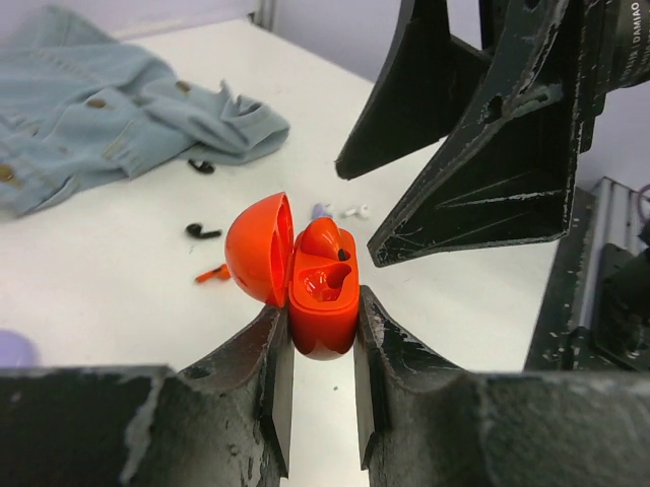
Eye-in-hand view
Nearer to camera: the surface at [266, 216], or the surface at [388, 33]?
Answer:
The surface at [266, 216].
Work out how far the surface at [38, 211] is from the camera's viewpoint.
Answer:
Approx. 35.2 cm.
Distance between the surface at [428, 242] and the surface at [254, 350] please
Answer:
Approx. 10.7 cm.
